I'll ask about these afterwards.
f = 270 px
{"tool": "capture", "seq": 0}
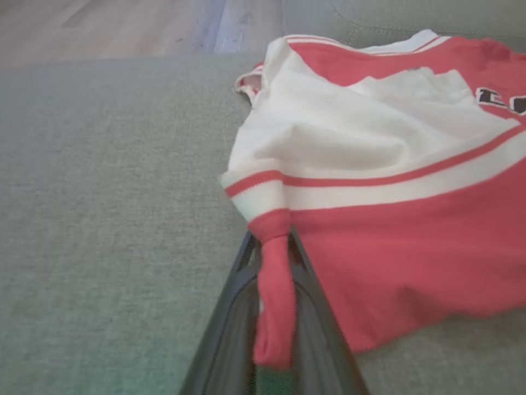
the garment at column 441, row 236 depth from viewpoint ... 9.7 cm.
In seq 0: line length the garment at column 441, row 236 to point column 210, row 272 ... 8.7 cm.
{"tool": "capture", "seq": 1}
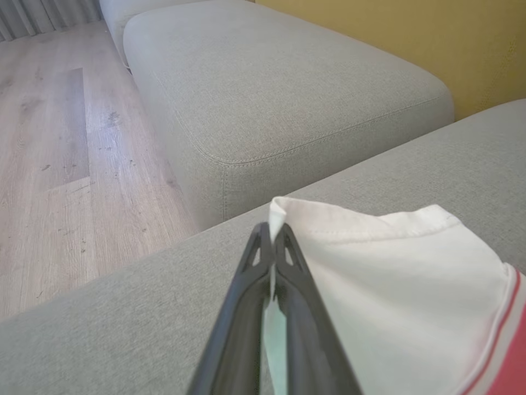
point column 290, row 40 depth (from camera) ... 66.0 cm.
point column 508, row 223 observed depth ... 22.5 cm.
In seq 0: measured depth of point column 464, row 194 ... 10.3 cm.
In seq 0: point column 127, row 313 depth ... 9.0 cm.
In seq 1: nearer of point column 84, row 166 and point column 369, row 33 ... Point column 369, row 33.
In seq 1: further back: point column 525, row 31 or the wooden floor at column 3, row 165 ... The wooden floor at column 3, row 165.
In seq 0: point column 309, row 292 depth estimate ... 7.1 cm.
